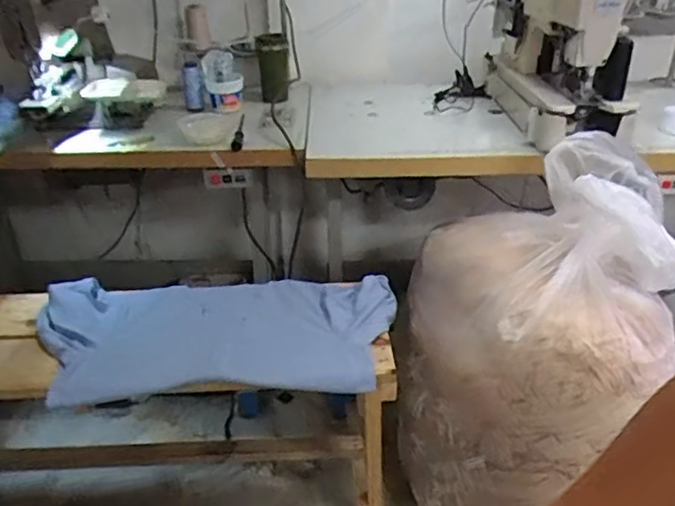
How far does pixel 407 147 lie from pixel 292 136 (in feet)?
0.948

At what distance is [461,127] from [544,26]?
31.2 centimetres

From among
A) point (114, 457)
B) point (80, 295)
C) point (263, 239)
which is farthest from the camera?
point (263, 239)

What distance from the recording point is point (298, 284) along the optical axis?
130.3 cm

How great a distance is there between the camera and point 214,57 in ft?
4.756

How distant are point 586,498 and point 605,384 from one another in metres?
0.557

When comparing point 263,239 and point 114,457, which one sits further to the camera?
point 263,239

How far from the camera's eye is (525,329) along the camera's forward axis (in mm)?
948

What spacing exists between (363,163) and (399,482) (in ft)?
2.441

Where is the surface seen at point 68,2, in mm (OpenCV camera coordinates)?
(-615, -572, 1357)

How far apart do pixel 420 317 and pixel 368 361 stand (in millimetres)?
183

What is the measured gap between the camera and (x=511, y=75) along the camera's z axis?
1.454m

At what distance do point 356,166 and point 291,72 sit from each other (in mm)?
404

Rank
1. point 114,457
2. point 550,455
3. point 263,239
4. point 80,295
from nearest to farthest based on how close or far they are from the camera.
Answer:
point 550,455 < point 80,295 < point 114,457 < point 263,239

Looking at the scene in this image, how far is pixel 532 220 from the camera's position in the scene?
1.158 m

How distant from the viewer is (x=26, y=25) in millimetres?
1158

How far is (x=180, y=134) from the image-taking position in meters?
1.321

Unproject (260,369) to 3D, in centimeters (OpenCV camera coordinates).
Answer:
(-13.8, 20.9, 107.0)

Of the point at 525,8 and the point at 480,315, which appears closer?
the point at 480,315

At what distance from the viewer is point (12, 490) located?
1.344 meters

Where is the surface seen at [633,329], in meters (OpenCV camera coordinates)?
(0.477, 0.124, 0.956)

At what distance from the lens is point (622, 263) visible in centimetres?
109.0

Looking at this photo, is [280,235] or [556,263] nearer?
[556,263]
